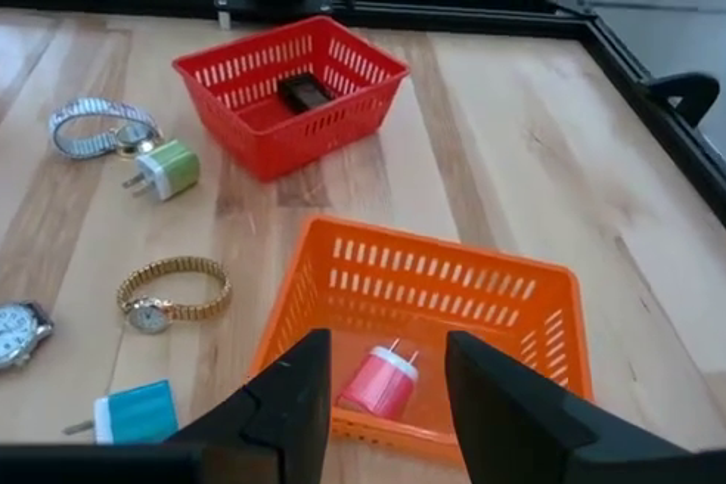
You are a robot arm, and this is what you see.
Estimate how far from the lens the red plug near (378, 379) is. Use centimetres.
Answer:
24 centimeters
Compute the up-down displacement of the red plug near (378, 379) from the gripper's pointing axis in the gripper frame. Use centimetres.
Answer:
Down 8 centimeters
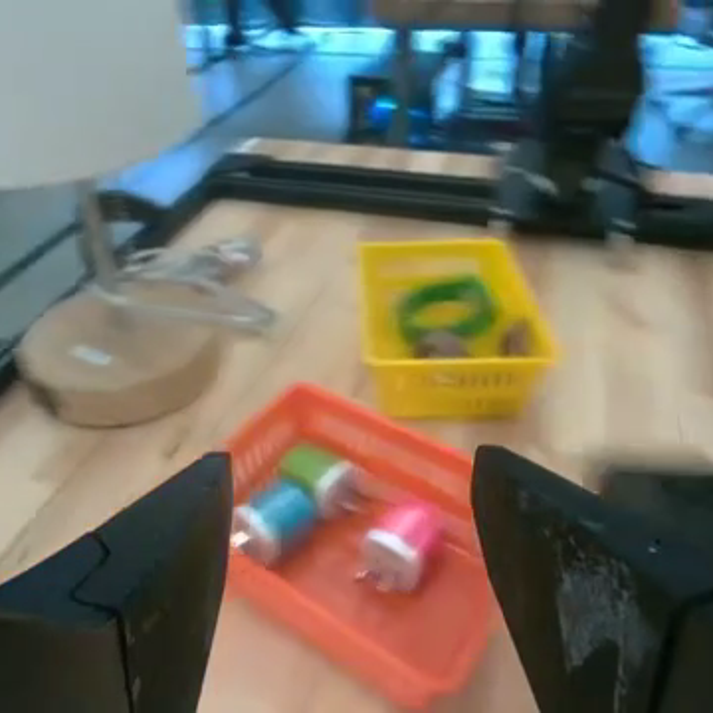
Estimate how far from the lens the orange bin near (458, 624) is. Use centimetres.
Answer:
30 centimeters
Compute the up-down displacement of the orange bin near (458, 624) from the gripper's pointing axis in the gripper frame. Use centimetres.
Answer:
Down 17 centimeters
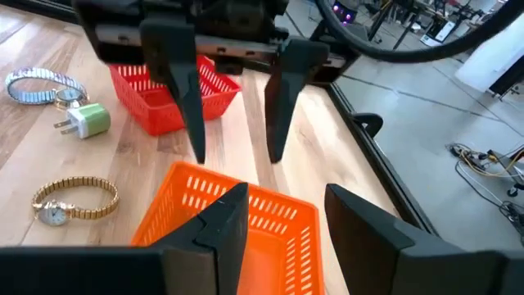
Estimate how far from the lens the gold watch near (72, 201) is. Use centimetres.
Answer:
25 centimeters
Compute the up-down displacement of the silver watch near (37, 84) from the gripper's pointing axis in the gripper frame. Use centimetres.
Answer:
Up 2 centimeters
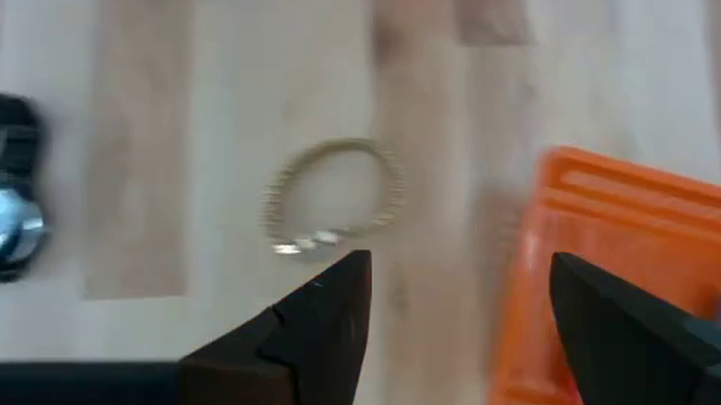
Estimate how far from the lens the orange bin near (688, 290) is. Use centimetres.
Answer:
22 centimeters
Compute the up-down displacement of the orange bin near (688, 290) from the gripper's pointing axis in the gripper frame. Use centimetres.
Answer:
Down 7 centimeters
